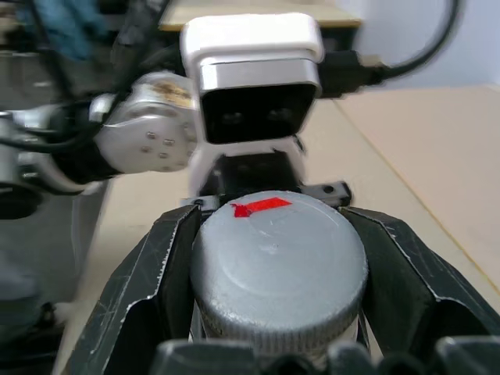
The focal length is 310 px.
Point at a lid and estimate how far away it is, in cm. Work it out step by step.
Position in the image: (277, 262)
Edge pixels: (192, 260), (365, 286)
Apparent size = √((365 - 192)² + (286 - 260)²) = 175 px
Physical size ≈ 4.4 cm
Distance from the camera = focal length × physical size / apparent size = 310 × 4.4 / 175 = 7.8 cm
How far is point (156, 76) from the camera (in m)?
0.18
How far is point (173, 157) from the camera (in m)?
0.20
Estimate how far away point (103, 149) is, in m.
0.20
